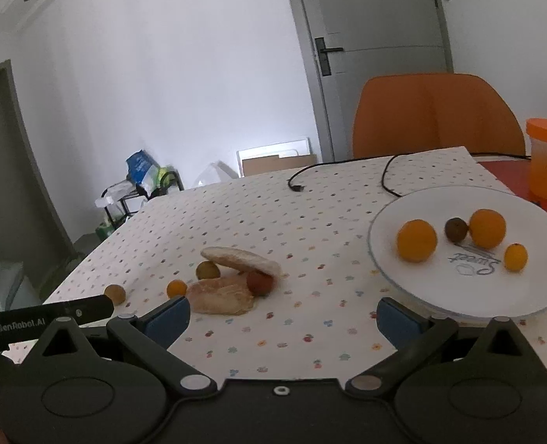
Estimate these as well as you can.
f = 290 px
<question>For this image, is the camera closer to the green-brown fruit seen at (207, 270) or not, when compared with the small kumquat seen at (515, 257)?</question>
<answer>No</answer>
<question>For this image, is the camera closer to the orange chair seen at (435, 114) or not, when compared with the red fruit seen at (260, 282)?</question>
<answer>No</answer>
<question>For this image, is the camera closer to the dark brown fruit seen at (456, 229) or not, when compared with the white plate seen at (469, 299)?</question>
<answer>No</answer>
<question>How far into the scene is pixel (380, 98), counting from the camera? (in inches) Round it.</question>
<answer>26 inches</answer>
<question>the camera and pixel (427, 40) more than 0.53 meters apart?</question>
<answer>Yes</answer>
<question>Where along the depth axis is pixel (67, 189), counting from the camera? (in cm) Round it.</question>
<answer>220 centimeters</answer>
